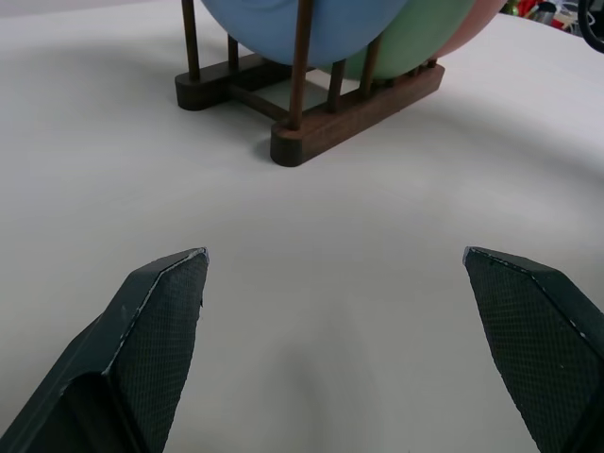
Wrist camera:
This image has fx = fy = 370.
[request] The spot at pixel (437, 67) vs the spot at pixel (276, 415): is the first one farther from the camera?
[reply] yep
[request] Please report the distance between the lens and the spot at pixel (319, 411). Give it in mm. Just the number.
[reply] 121
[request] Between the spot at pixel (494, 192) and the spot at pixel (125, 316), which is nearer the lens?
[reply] spot at pixel (125, 316)
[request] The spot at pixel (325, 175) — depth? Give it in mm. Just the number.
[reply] 225
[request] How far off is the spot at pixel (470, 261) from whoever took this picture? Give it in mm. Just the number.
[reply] 101
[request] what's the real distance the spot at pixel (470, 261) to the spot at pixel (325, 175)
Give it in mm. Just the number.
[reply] 134
